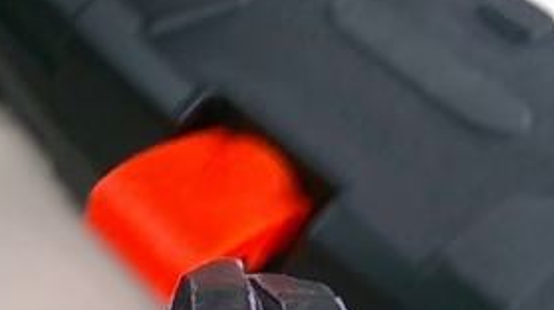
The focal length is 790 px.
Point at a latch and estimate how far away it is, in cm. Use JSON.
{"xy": [197, 203], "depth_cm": 15.2}
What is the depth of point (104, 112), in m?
0.181
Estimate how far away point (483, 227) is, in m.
0.156
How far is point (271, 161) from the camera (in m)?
0.163
